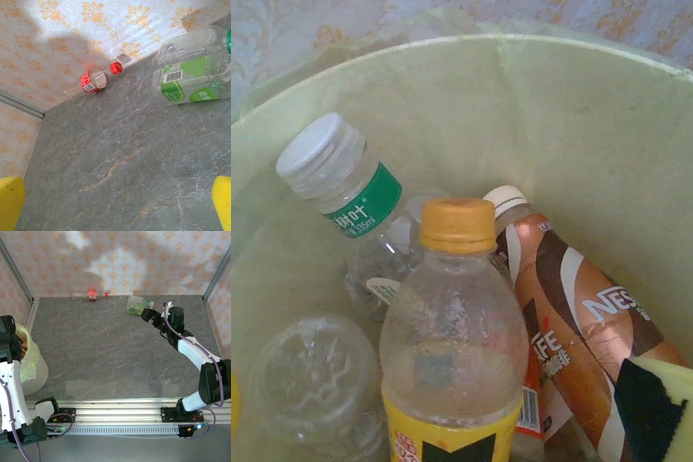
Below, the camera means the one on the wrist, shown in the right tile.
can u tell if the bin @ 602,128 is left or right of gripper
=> Right
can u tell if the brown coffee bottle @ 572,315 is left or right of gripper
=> Right
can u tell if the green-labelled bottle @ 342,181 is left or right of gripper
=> Left
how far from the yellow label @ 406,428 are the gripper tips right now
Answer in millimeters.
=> ~74 millimeters
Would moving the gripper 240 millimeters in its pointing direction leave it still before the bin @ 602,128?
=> No
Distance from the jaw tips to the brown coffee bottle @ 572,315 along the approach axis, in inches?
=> ~3.3 inches
